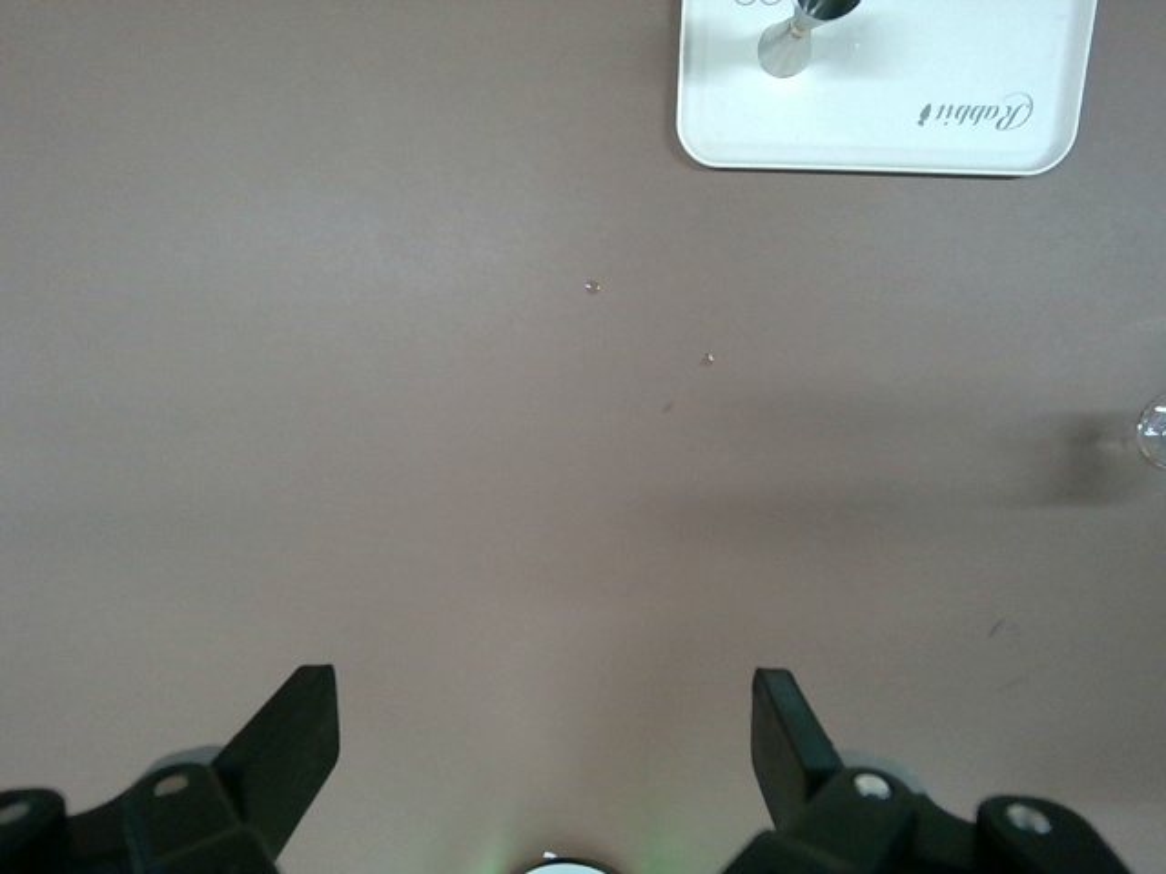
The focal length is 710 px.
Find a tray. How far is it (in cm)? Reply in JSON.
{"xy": [873, 139], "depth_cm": 55.4}
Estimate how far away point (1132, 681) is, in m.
0.63
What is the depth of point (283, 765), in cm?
12.5
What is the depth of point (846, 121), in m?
0.55
